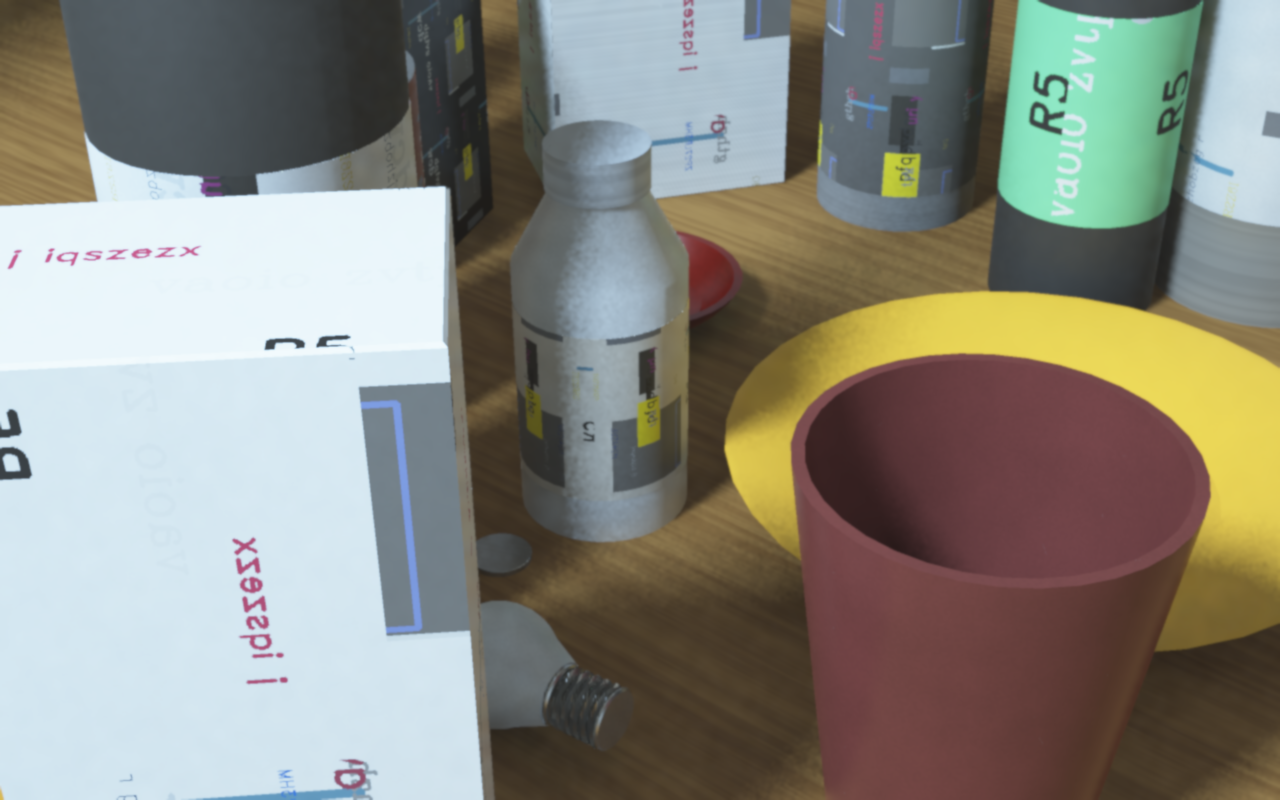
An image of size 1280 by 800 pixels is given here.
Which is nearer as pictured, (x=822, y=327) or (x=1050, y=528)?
(x=1050, y=528)

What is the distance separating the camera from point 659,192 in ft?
2.33

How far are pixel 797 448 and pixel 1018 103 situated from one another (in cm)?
27.2

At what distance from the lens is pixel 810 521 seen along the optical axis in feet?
1.17

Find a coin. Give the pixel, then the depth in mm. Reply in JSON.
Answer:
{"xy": [502, 555], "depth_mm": 507}

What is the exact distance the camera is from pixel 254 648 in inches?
12.38

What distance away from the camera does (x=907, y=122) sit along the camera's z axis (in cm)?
66.0

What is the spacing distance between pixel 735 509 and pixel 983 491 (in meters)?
0.13

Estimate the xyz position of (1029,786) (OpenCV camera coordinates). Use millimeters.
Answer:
(83, 82, 367)

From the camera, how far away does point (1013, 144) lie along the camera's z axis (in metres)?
0.60

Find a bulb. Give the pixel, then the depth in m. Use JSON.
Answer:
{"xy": [546, 681], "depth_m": 0.428}

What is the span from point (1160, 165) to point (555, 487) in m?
0.24

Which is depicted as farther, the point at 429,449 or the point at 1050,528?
the point at 1050,528

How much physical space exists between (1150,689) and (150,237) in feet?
0.94

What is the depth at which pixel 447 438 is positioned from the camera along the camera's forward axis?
294 mm

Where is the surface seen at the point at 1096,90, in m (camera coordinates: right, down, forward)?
(0.151, -0.102, 0.572)

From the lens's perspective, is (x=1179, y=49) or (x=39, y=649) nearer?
(x=39, y=649)

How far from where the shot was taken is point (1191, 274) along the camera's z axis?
62.5 cm

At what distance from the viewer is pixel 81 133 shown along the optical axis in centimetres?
77.3
